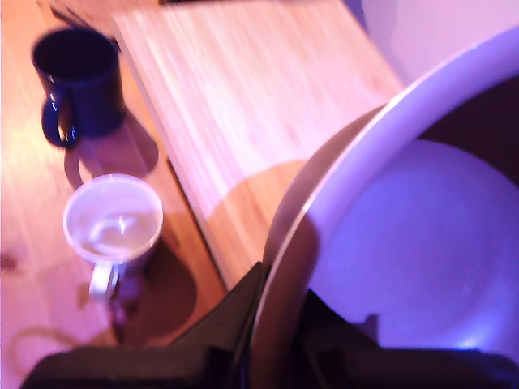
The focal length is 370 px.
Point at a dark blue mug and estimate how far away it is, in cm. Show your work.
Position in the image: (75, 61)
Endpoints: (70, 29), (87, 136)
Span in pixels = √((87 - 70)² + (136 - 29)²) = 108 px
Physical span ≈ 11.8 cm
Distance from the camera = focal length × physical span / span in pixels = 370 × 11.8 / 108 = 40.4 cm
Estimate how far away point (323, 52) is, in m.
0.434
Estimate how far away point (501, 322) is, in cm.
16.1
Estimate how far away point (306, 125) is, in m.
0.377
